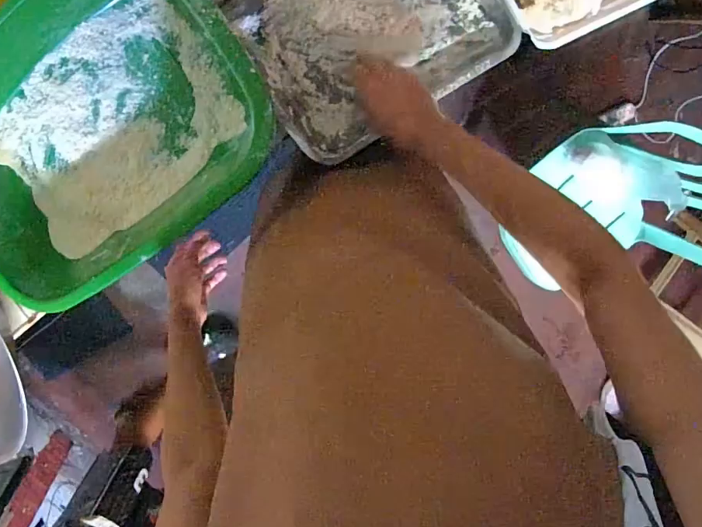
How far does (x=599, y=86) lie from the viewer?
128.3cm

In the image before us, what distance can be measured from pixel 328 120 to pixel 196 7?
306 mm

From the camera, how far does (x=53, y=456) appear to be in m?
1.57

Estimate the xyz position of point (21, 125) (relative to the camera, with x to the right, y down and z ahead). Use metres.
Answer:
(-0.411, -0.185, 0.482)

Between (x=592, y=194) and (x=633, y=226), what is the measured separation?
0.19 m

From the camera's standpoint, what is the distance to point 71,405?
168.1 cm

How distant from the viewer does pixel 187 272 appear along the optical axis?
0.63 meters

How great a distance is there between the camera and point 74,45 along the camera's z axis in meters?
0.45

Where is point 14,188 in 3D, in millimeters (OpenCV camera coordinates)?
(-427, -104, 497)

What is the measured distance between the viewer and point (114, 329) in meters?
1.58

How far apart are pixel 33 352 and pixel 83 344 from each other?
24.0 cm

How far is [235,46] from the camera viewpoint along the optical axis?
0.38 meters

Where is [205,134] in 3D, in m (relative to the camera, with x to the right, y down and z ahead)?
(-0.164, -0.150, 0.514)

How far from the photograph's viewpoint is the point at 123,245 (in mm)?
481

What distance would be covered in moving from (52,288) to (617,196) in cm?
118.7

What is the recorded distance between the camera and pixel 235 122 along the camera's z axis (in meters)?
0.51
